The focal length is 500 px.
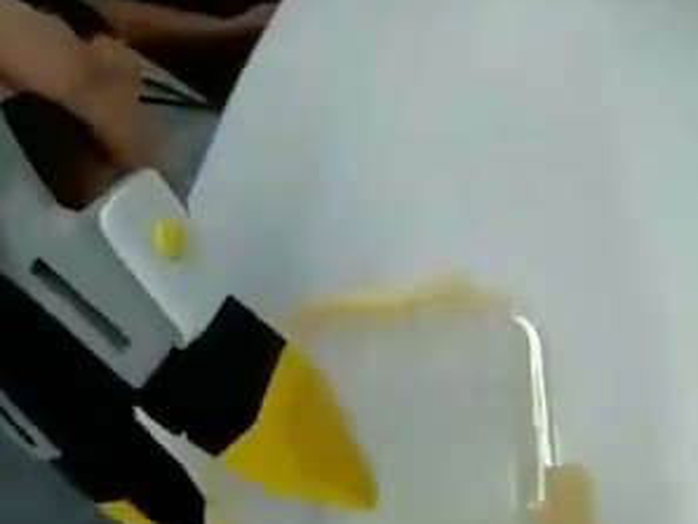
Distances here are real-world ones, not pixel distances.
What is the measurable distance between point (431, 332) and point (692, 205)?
5.86 inches

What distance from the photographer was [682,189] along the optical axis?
8.43 inches

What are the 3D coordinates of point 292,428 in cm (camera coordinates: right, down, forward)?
(-1.2, 3.2, 9.4)

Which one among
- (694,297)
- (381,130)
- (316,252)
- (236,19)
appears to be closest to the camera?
(694,297)

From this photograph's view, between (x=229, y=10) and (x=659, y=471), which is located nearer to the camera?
(x=659, y=471)

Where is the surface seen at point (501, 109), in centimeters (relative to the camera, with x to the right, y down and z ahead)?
(8.8, -9.7, 28.7)

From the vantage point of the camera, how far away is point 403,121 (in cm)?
31.2

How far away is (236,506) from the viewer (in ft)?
0.738

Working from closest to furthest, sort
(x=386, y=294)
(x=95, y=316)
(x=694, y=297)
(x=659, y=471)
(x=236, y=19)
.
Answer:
(x=95, y=316) → (x=659, y=471) → (x=694, y=297) → (x=386, y=294) → (x=236, y=19)

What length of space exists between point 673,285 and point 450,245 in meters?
0.112

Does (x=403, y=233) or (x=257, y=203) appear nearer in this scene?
(x=403, y=233)

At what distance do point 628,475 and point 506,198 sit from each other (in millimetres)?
152

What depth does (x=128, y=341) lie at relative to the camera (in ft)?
0.275

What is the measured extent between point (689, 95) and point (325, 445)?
29.4 centimetres

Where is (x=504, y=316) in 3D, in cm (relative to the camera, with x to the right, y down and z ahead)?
(7.0, 2.4, 21.8)

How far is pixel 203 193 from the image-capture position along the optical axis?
1.174ft

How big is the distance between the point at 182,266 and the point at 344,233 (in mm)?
203

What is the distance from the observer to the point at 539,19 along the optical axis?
0.329 m

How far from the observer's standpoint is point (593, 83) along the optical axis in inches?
10.81

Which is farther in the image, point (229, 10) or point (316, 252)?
point (229, 10)

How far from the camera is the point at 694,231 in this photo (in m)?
0.200

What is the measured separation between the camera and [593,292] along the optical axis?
20.6 cm

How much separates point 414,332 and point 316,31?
1.063ft
